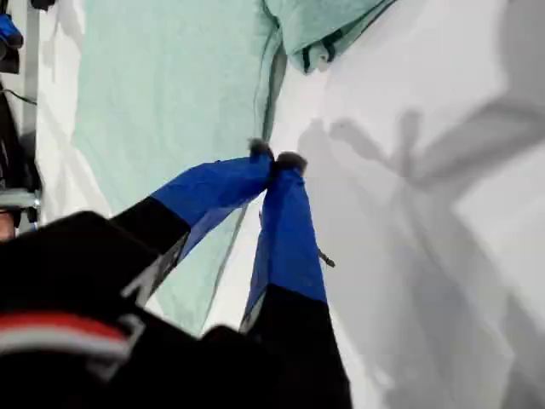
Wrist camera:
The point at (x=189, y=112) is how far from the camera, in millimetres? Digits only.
274
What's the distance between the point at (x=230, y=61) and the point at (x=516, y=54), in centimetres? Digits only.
14.4
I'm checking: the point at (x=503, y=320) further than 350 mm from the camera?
no
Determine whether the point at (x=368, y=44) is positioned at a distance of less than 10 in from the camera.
yes
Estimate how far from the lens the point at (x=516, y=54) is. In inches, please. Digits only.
5.4
